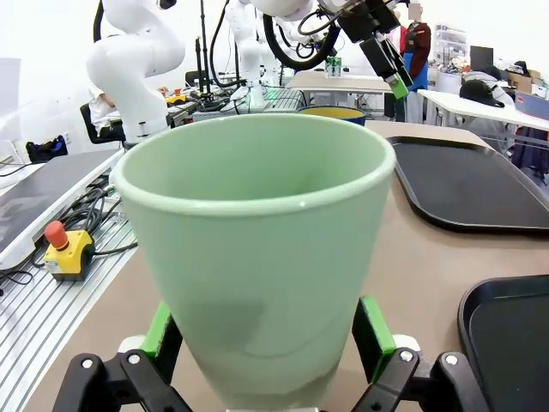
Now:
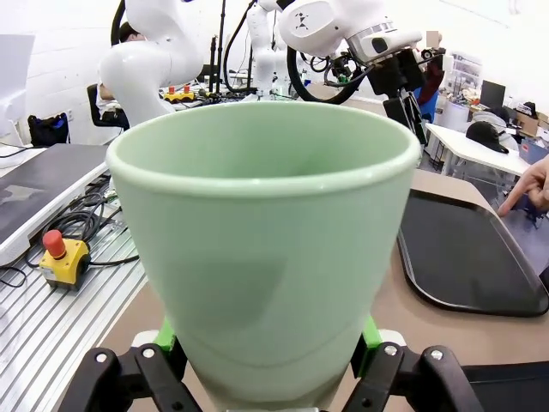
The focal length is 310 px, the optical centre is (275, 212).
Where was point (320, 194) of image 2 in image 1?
moved
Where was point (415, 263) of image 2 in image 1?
[420, 195]
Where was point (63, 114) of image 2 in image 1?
[61, 137]
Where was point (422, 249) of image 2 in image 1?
[425, 183]
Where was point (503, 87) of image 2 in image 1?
[491, 49]
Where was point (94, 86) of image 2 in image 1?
[87, 105]
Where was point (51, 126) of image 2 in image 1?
[49, 150]
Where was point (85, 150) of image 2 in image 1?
[83, 157]
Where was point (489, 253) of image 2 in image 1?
[496, 183]
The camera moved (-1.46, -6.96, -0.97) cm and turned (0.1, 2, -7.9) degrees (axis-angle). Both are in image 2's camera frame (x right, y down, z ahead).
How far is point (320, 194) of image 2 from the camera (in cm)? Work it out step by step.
Match in image 1: it moved, so can't triangulate
Depth by eye ≈ 5.0 cm
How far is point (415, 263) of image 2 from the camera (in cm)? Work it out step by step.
Match in image 1: (420, 195)
Lens distortion: too large to triangulate
Depth by eye ≈ 41.0 cm
